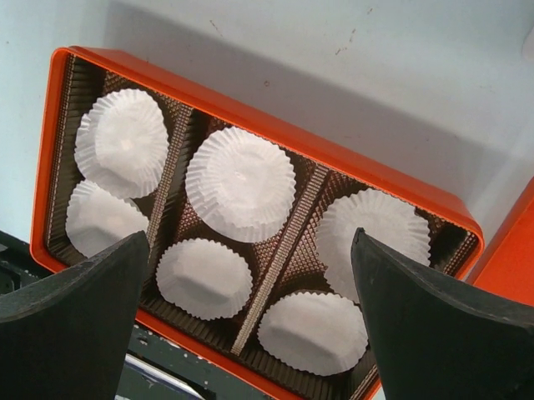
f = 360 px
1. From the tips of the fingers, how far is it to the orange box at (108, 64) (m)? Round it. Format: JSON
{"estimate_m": 0.18}
